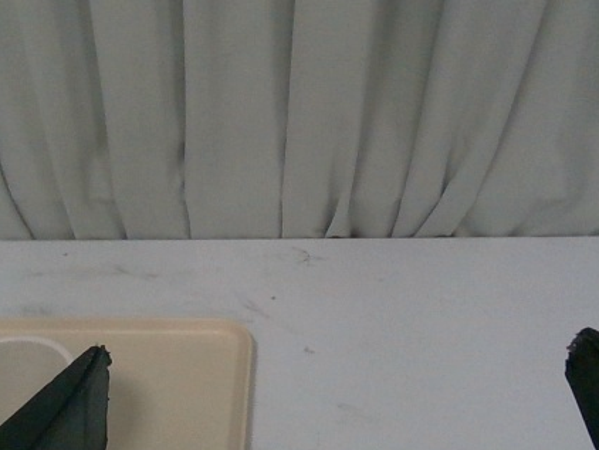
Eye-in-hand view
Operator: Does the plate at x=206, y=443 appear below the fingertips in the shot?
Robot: yes
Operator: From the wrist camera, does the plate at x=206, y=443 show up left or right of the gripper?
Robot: left
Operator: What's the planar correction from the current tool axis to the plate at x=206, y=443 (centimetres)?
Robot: left: 5.4 centimetres, down: 26.5 centimetres
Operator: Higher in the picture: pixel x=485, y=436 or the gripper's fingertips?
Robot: the gripper's fingertips
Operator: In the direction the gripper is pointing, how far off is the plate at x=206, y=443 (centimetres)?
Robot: approx. 19.1 centimetres
